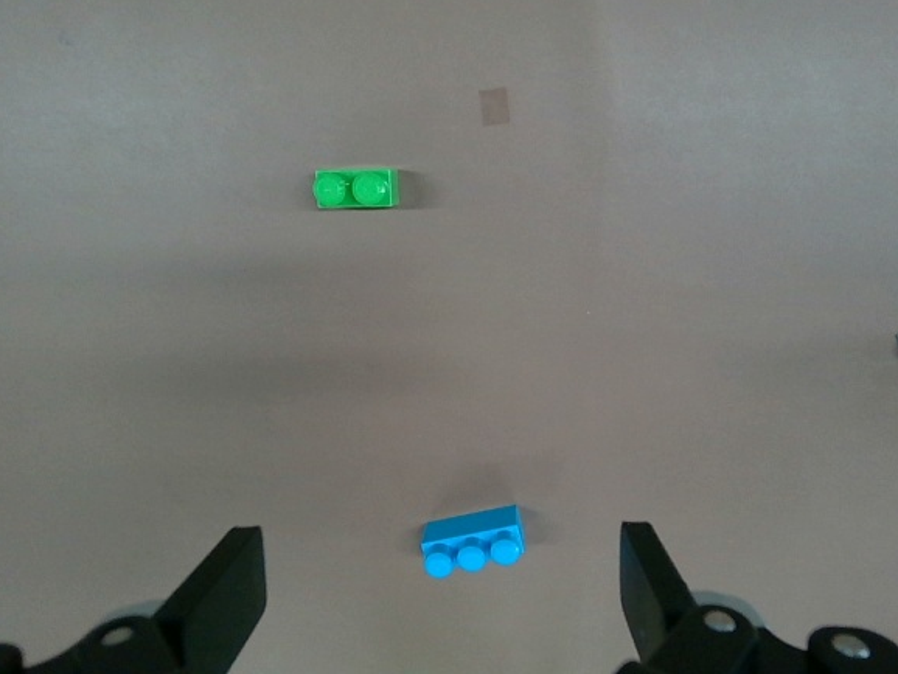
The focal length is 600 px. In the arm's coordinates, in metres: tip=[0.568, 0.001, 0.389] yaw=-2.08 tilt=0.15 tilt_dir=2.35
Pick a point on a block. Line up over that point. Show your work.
Block: at (463, 542)
Spot straight below the gripper: (489, 276)
Gap right in the image ≈ -0.028 m
Gap up in the image ≈ -0.246 m
Image right, in the arm's axes = (cos(yaw), sin(yaw)) = (cos(-2.08), sin(-2.08)) = (-0.487, -0.873)
Image up, in the arm's axes = (-sin(yaw), cos(yaw)) = (0.873, -0.487)
Move = gap right × image right + gap up × image up = -0.028 × (-0.487, -0.873) + (-0.246) × (0.873, -0.487) = (-0.201, 0.144) m
New position = tip + move = (0.568, 0.001) + (-0.201, 0.144) = (0.367, 0.145) m
Length of the move = √((-0.201)² + 0.144²) = 0.247 m
Lined up to begin with (within 0.02 m)? 0.247 ≥ 0.02, so no
